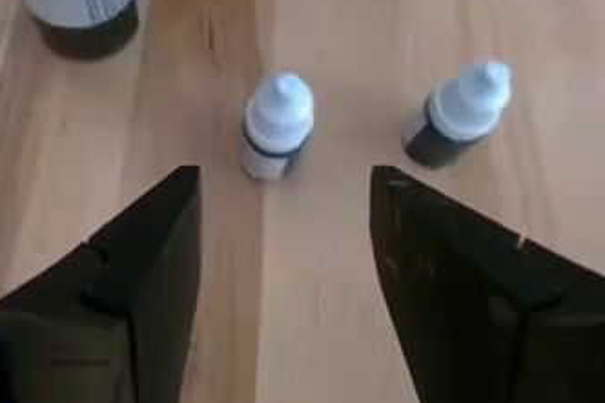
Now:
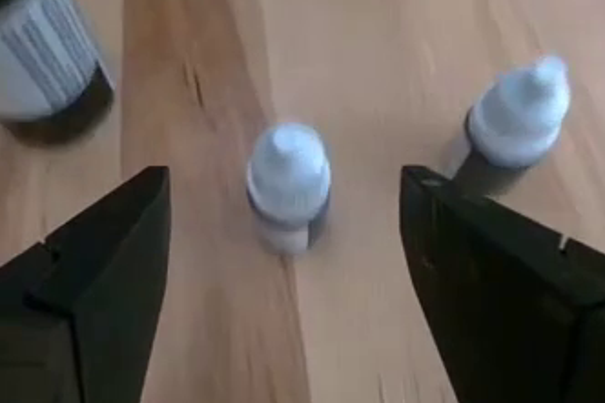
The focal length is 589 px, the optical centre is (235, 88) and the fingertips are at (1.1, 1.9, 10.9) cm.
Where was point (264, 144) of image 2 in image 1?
[266, 86]
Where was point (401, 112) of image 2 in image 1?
[378, 82]
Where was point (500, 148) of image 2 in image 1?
[450, 124]
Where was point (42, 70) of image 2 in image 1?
out of view
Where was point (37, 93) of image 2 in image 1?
[85, 13]
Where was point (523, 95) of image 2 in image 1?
[476, 85]
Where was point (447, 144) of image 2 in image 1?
[408, 115]
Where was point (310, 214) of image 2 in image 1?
[290, 148]
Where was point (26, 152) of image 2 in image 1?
[55, 59]
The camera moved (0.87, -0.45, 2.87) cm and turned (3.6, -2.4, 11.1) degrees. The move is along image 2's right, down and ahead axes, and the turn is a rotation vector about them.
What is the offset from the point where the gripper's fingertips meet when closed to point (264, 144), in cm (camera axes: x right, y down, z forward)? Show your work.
Match in image 1: (266, 86)
Lens distortion: small
With the camera's turn undone = (266, 86) rotated by (-3.6, 2.4, -11.1) degrees = (293, 115)
Disparity in x = 293 - 264 = 29 px
Pixels from centre = 293 - 235 = 58 px
Depth = (focal length * move right - pixels from centre * move ahead) / disparity = (589 * 0.87 - 58 * 2.87) / 29 = (512.43 - 166.46) / 29 = 345.97 / 29 = 11.9 cm
Right of the camera = (x - centre x) * depth / focal length = (264 - 235) * 11.9 / 589 = 0.6 cm
Down from the camera = (y - centre y) * depth / focal length = (144 - 88) * 11.9 / 589 = 1.1 cm
From the fingertips = (right, down, depth) - fingertips = (0.6, 1.1, 11.9) - (1.1, 1.9, 10.9) = (-0.5, -0.8, 1.0) cm
Would closing now pinch that exact spot? maybe
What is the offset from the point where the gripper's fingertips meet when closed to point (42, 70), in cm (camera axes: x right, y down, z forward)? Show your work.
Match in image 1: out of view, so can't triangulate
Depth: about 13.4 cm
Right of the camera = (x - centre x) * depth / focal length = (42 - 235) * 13.4 / 589 = -4.4 cm
Down from the camera = (y - centre y) * depth / focal length = (70 - 88) * 13.4 / 589 = -0.4 cm
From the fingertips = (right, down, depth) - fingertips = (-4.4, -0.4, 13.4) - (1.1, 1.9, 10.9) = (-5.5, -2.3, 2.5) cm
Would closing now pinch that exact spot? no
